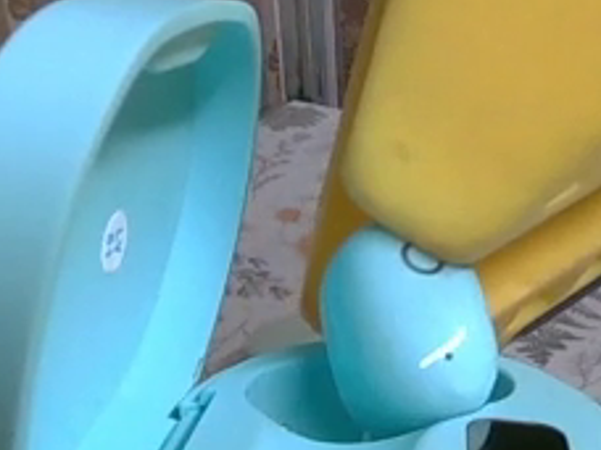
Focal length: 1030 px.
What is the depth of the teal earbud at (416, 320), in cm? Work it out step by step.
True size ≈ 1.5 cm
Opposite edges: (326, 348), (485, 300)
Size in pixels = √((485 - 326)² + (348 - 300)²) = 166 px
Distance = focal length × true size / size in pixels = 1030 × 1.5 / 166 = 9.3 cm
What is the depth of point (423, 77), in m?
0.092
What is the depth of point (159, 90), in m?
0.087
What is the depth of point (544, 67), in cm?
8.9
